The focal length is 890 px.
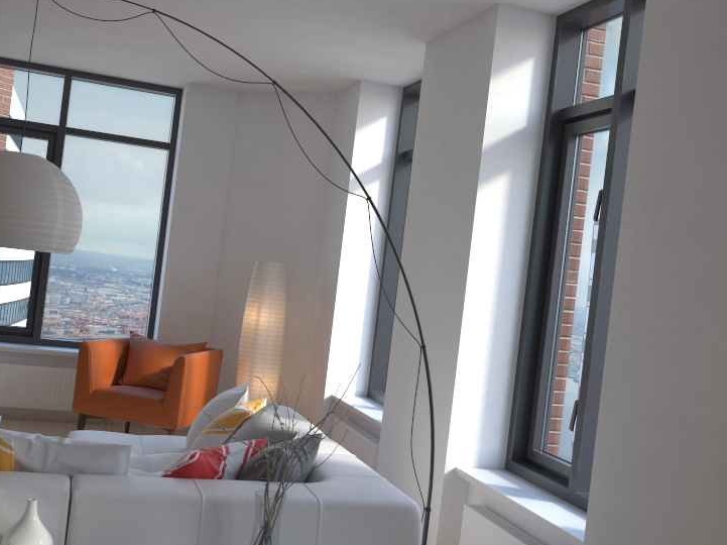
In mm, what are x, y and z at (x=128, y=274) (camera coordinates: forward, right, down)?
(8062, -2118, 13)

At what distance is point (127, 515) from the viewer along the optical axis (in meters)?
2.92

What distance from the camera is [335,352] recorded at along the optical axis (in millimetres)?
6789

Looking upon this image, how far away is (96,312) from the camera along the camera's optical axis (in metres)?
7.99

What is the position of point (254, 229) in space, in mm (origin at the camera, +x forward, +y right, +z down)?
(7692, -937, -369)

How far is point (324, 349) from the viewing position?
692 cm

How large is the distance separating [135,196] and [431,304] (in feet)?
13.1

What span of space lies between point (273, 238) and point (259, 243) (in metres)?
0.15

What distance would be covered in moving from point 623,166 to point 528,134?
72cm

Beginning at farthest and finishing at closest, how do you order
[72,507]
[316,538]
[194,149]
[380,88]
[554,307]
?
1. [194,149]
2. [380,88]
3. [554,307]
4. [316,538]
5. [72,507]

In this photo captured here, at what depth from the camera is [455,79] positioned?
5.04 m

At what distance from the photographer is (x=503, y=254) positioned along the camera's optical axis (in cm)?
465

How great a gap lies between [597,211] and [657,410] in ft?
4.48

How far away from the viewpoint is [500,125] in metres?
4.62

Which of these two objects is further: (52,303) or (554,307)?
(52,303)

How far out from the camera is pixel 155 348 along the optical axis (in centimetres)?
699

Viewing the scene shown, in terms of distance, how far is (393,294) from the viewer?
6.87 metres

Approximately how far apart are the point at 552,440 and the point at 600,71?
1.87 metres

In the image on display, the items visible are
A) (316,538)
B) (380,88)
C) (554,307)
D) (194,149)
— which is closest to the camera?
(316,538)

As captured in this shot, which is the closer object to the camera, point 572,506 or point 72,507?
point 72,507

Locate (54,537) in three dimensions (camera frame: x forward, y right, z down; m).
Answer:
(2.85, -0.98, 0.84)

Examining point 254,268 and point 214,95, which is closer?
point 254,268

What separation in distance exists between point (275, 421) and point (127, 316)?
14.2 feet
